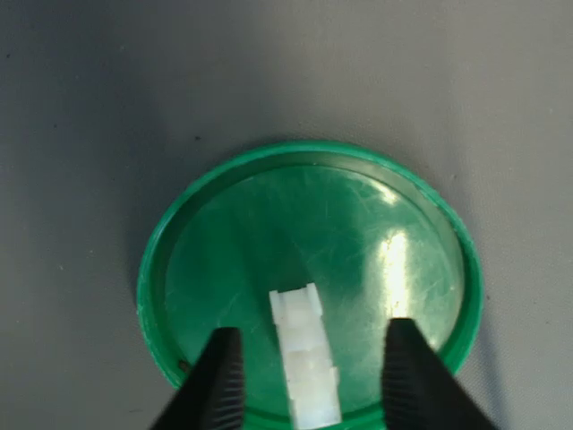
estimated 3D distance, the spot at (428, 168) to the spot at (381, 146) = 32 millimetres
estimated 3D distance, the spot at (456, 201) to the spot at (112, 144) = 233 millimetres
the spot at (456, 201) depth value = 117 millimetres
